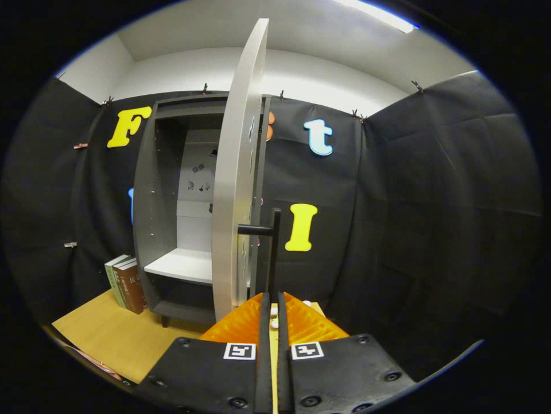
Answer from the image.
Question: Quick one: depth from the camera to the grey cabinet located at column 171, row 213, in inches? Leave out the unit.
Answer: 27.0

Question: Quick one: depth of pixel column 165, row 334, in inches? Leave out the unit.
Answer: 17.3

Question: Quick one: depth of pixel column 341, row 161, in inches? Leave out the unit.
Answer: 40.9

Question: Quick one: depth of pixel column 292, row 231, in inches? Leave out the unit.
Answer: 40.6

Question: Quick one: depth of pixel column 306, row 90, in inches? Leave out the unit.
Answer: 38.5

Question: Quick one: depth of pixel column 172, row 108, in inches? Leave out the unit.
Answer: 17.5

